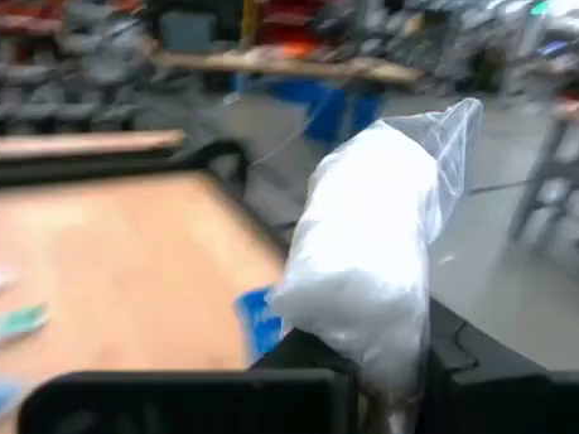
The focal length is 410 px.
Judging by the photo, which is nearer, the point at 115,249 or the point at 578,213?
the point at 115,249

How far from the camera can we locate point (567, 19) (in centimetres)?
387.8

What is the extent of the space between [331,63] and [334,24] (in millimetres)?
1153

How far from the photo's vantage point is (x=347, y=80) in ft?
9.497

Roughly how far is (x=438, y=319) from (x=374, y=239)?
0.063ft

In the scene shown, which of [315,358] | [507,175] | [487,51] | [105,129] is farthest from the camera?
[487,51]

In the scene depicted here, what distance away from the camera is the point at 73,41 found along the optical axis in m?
1.879

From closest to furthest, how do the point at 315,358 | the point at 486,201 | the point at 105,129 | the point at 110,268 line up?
the point at 315,358 → the point at 110,268 → the point at 105,129 → the point at 486,201

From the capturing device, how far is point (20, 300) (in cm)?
35.6

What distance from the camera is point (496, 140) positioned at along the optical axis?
455.0 cm

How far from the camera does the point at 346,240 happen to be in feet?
0.260

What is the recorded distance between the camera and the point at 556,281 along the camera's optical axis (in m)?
2.050

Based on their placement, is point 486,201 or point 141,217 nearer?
point 141,217

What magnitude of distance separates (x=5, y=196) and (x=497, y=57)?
5224 millimetres

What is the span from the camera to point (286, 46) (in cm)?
274.4

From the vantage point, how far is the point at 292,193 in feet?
8.661

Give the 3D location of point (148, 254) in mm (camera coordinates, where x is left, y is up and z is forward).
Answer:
(144, -38, 434)

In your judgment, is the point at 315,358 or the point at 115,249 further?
the point at 115,249

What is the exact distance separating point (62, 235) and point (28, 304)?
0.109 meters

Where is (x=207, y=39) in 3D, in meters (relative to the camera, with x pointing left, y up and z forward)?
(0.404, 0.882, 2.075)

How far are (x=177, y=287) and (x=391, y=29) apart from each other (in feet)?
14.009

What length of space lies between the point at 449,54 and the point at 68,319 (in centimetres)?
514.5

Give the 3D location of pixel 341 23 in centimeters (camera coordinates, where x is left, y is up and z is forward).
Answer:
(-45.4, 168.3, 351.9)
